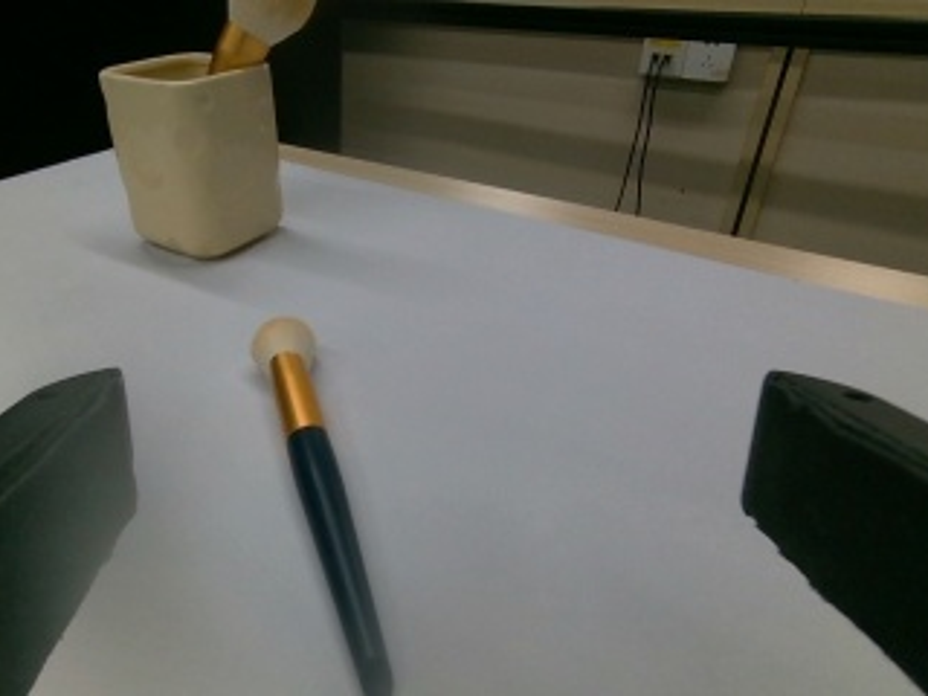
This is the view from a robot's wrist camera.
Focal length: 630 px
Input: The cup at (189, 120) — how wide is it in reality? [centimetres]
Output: I'd say 9.5 cm.
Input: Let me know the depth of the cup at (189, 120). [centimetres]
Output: The camera is 34.6 cm from the cup at (189, 120).
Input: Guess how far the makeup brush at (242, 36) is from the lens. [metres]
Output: 0.363 m.
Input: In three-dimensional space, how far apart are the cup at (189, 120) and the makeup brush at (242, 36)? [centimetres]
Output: ~6.3 cm
